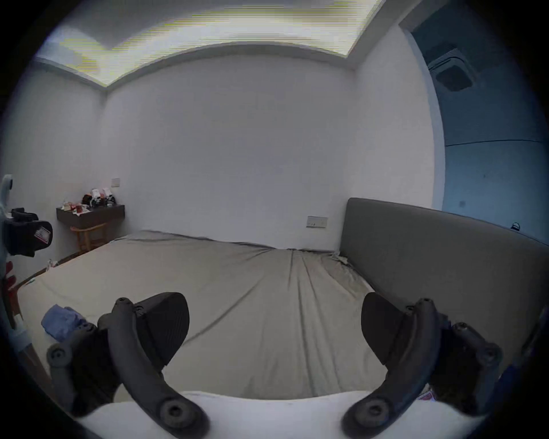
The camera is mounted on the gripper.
(1) Hey, which is nearer the camera, the spot at [308, 185] or the spot at [290, 301]? Reply in plain English.
Solution: The spot at [290, 301] is the nearer one.
(2) the spot at [281, 310] vs the spot at [163, 196], which is further away
Reply in plain English.
Solution: The spot at [163, 196] is more distant.
(3) Find the depth of the spot at [153, 129]. (Unit: inches) Reply in plain English.
Solution: It's about 45.2 in away.
(4) How far back from the lens is the spot at [237, 97]? (Unit: inches) Reply in plain English.
Solution: The camera is 44.8 in from the spot at [237, 97].
(5) The spot at [237, 97] and the spot at [153, 129]: distance? (Unit: inches) Reply in plain English.
Solution: 35.0 in or so.
